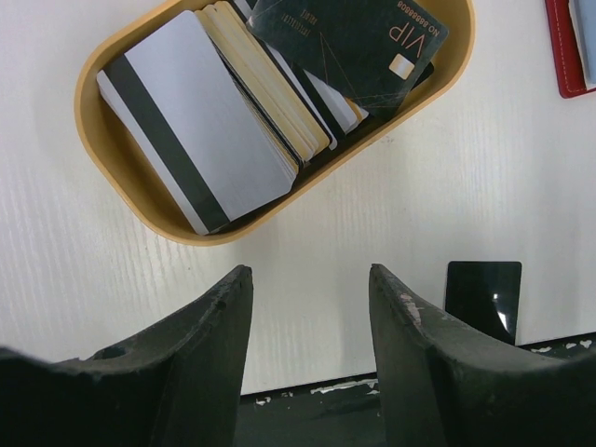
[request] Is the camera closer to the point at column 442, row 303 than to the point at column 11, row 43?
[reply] Nope.
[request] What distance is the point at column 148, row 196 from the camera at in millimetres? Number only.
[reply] 200
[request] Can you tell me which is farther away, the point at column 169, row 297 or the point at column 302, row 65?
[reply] point at column 169, row 297
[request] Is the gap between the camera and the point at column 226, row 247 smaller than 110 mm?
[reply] Nope.
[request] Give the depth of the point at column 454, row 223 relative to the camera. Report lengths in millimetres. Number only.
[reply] 249
